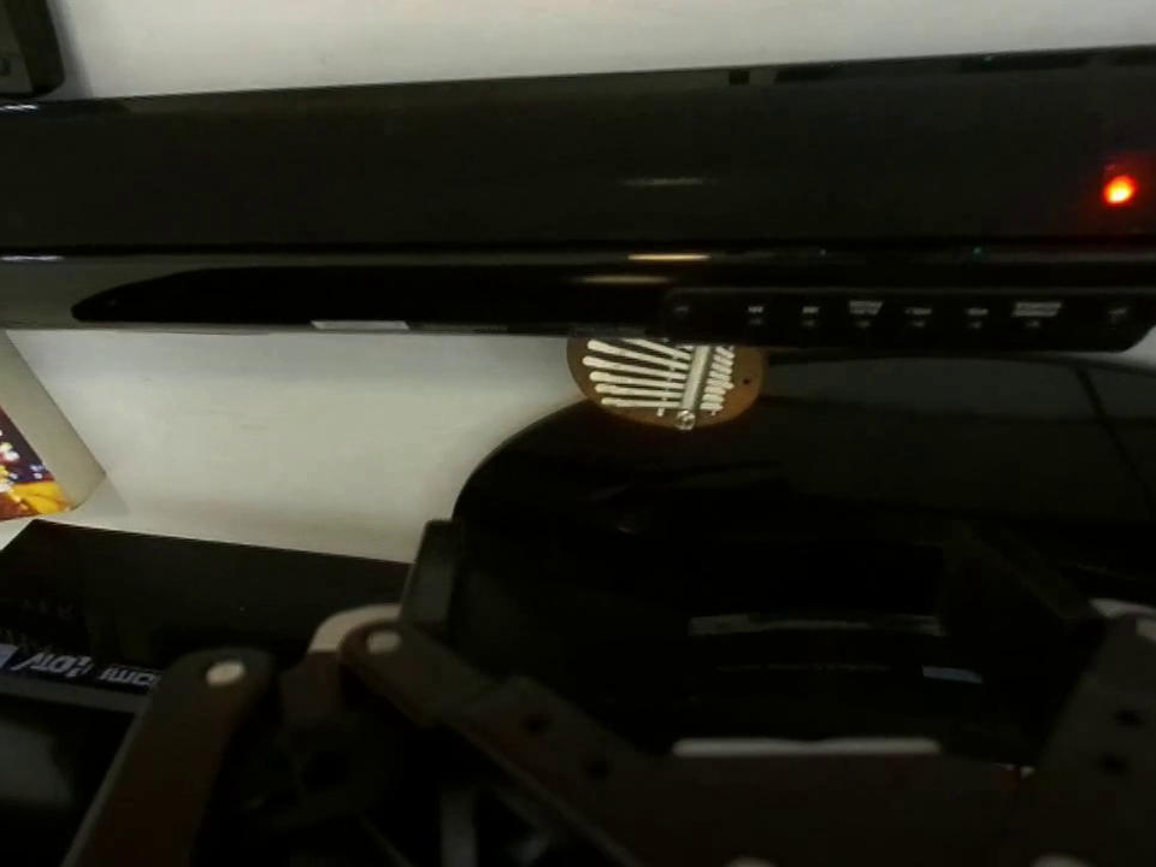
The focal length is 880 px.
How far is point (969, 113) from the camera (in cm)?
21.7
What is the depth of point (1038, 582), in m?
0.131
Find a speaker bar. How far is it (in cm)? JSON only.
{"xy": [442, 180], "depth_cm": 24.4}
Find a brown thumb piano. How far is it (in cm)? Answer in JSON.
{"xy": [670, 383], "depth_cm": 31.2}
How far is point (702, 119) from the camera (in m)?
0.232
